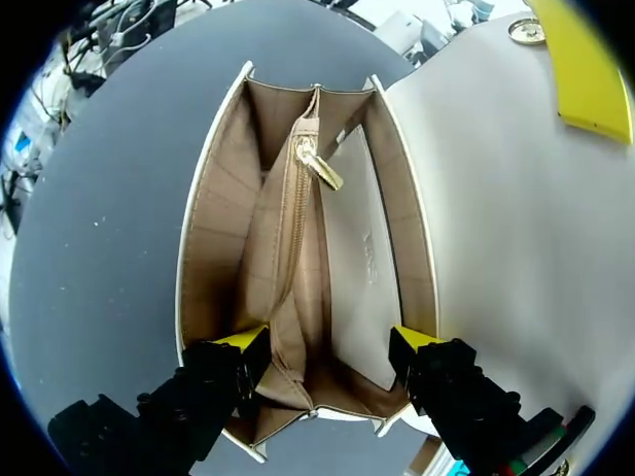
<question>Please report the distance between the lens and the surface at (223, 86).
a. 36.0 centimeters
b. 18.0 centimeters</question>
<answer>b</answer>
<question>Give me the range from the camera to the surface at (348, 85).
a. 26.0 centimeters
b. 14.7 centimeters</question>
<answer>a</answer>
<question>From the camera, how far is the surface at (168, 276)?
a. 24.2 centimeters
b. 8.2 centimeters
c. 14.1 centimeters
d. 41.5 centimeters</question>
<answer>c</answer>
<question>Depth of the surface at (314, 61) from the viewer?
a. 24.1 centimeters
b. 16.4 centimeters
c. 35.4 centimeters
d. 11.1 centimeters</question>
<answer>a</answer>
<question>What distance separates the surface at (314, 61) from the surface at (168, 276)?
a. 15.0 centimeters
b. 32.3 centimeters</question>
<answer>b</answer>
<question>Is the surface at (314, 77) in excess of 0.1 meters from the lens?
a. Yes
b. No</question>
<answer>a</answer>
